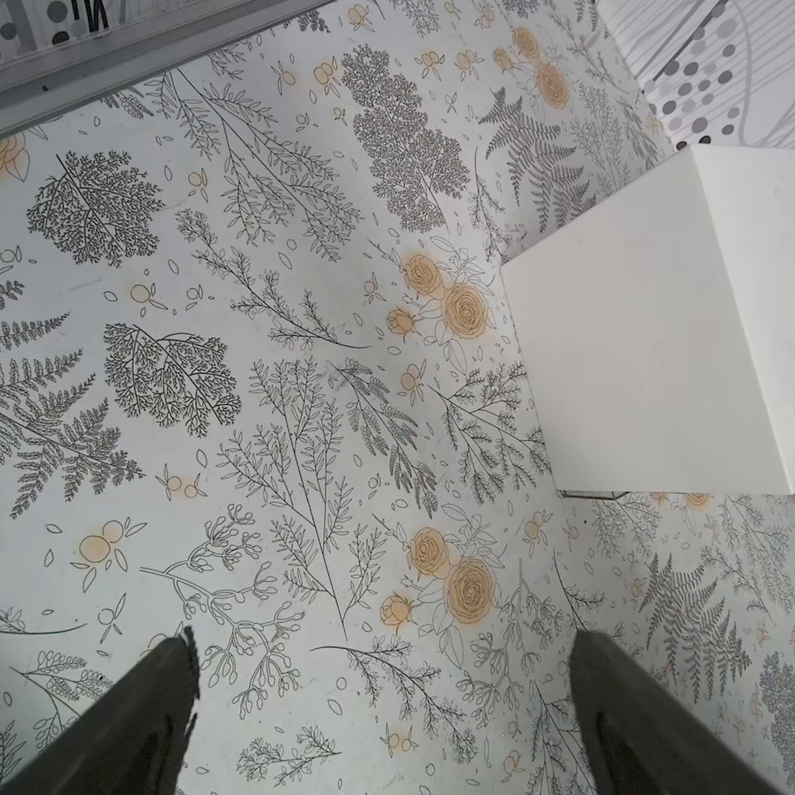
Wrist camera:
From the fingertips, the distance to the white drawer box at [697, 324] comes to 232 millimetres.
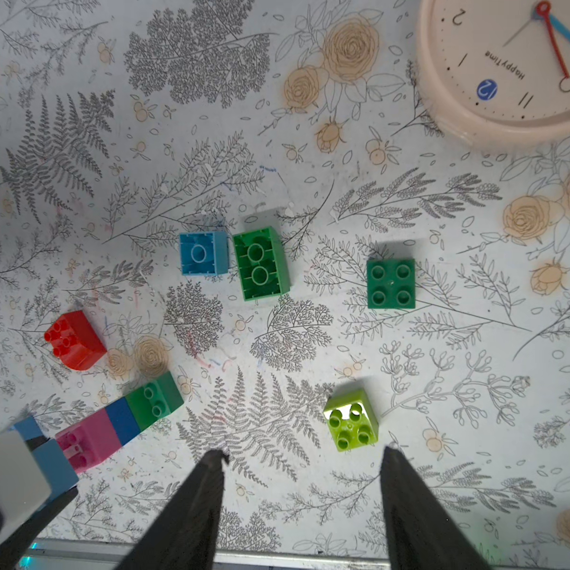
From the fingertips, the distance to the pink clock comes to 222 millimetres.
